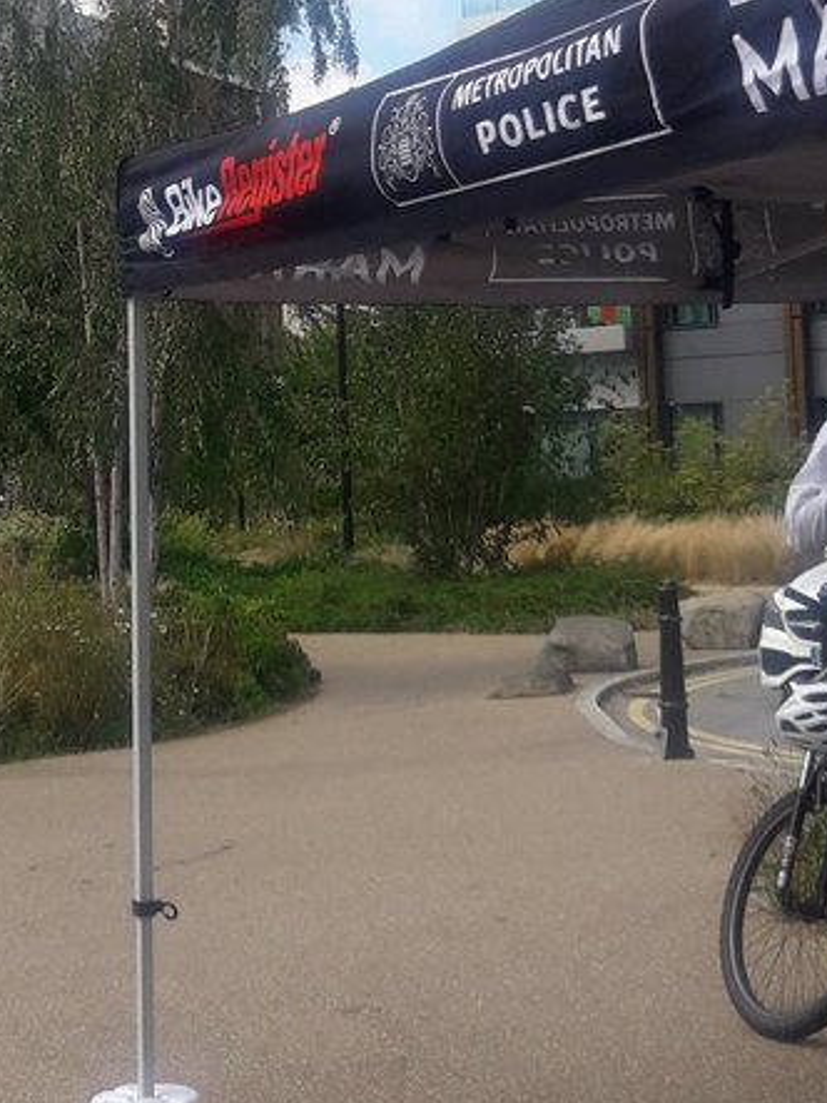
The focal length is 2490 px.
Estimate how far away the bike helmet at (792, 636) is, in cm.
833.6
